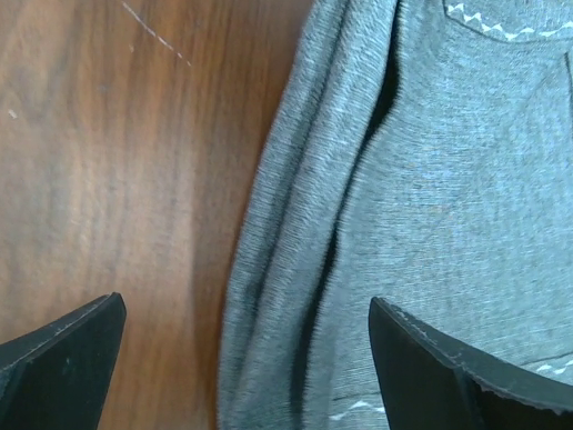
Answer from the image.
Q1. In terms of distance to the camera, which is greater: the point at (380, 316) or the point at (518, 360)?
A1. the point at (518, 360)

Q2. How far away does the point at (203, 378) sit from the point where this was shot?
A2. approx. 17.2 cm

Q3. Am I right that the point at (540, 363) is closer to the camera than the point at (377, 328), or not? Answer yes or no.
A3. no

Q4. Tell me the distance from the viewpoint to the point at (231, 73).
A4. approx. 19.6 cm

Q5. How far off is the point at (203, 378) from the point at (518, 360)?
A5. approx. 15.9 cm

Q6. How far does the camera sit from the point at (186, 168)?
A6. approx. 18.2 cm

